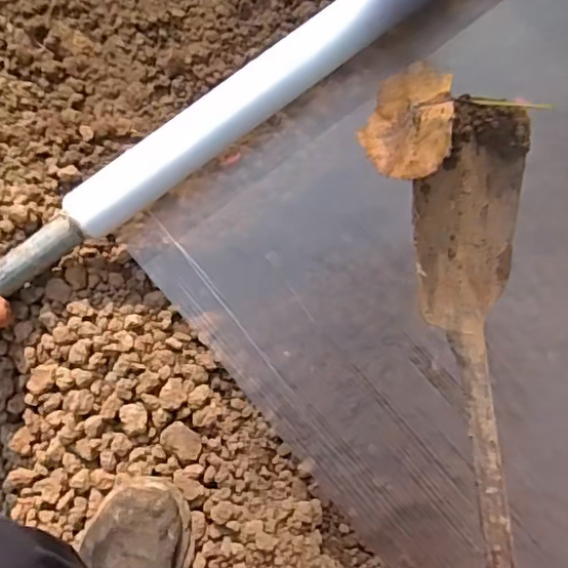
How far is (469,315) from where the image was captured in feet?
1.20

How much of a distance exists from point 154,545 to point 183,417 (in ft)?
0.39

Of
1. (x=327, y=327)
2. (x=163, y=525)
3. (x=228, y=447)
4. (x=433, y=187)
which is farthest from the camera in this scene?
(x=327, y=327)

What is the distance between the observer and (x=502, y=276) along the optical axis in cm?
38.6

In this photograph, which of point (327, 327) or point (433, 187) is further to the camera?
point (327, 327)

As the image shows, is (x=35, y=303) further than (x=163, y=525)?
Yes

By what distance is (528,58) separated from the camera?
0.64 metres

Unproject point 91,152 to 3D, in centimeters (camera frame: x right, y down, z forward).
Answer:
(-22.1, -15.2, 67.5)

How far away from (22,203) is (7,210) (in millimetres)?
16

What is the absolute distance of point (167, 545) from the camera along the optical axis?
1.737ft

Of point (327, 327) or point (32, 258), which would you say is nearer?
point (32, 258)

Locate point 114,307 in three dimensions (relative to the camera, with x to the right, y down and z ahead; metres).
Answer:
(-0.174, 0.024, 0.602)

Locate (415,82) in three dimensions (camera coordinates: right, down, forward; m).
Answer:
(0.073, -0.112, 0.327)

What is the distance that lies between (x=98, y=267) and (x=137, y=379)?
128mm

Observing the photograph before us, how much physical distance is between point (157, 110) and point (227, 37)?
12.3 cm

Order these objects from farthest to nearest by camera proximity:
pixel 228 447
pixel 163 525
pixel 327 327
pixel 327 327 → pixel 228 447 → pixel 163 525

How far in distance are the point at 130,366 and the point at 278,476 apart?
190 millimetres

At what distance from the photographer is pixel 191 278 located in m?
0.62

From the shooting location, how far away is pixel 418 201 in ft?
1.10

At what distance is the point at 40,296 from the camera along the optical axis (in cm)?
59.7

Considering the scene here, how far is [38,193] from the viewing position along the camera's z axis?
0.62 m

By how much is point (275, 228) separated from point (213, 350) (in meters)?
0.16

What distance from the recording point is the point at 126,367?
581 mm
